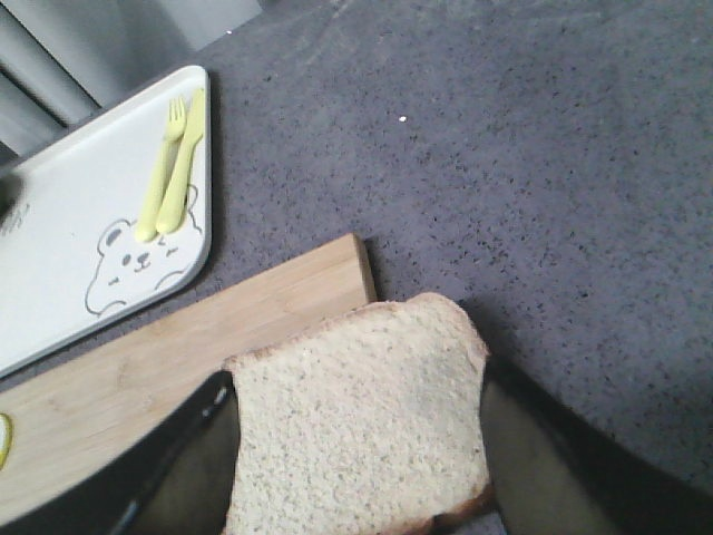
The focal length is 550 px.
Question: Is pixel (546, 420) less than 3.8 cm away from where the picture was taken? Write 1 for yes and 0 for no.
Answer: 0

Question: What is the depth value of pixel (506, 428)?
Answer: 9.7 cm

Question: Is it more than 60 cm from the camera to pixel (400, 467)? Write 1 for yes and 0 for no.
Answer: 0

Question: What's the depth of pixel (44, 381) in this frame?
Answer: 38.3 cm

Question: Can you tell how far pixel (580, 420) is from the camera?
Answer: 8.6 cm

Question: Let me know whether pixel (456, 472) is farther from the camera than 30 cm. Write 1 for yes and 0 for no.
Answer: 0

